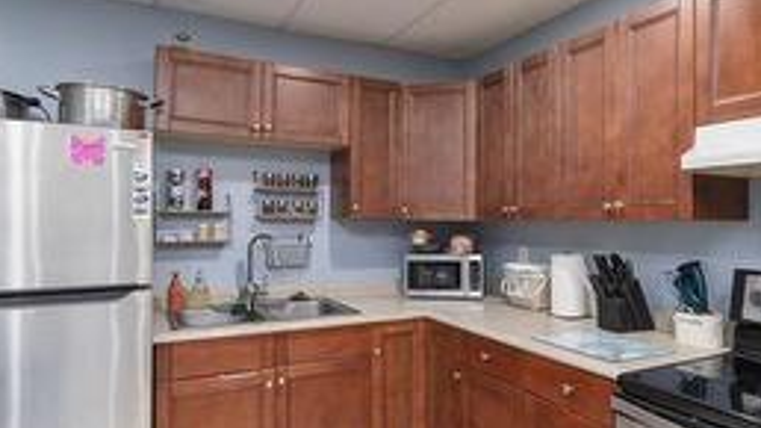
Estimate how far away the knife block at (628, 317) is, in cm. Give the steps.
Edge pixels: (597, 315), (652, 315)
Actual span: about 22.7 cm
Span in pixels = 652 - 597 = 55 px
Focal length: about 520 px
Distance from the camera = focal length * actual span / span in pixels = 520 * 22.7 / 55 = 214.6 cm
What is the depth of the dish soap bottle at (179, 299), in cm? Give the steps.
Edge pixels: (177, 272), (177, 326)
Actual span: about 26.2 cm
Span in pixels = 326 - 272 = 54 px
Distance from the camera = focal length * actual span / span in pixels = 520 * 26.2 / 54 = 252.3 cm
